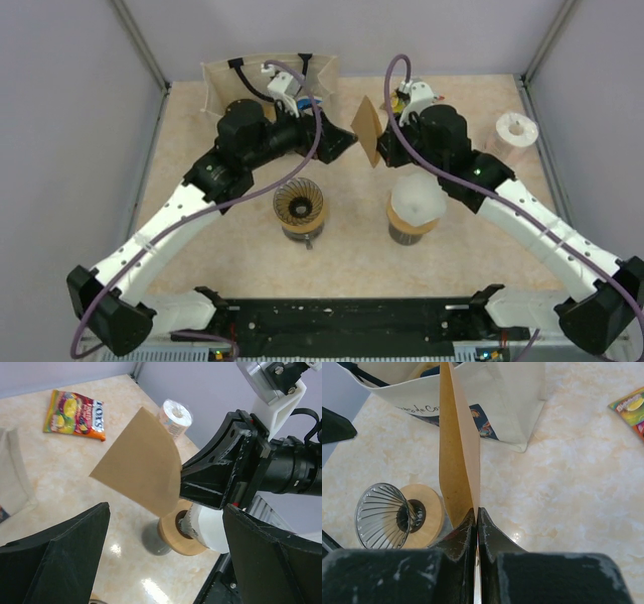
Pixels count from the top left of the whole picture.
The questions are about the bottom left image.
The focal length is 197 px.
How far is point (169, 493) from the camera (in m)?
0.23
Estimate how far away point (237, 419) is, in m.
0.20
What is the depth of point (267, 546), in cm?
8.2
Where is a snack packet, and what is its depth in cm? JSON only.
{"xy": [75, 412], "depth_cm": 52.3}
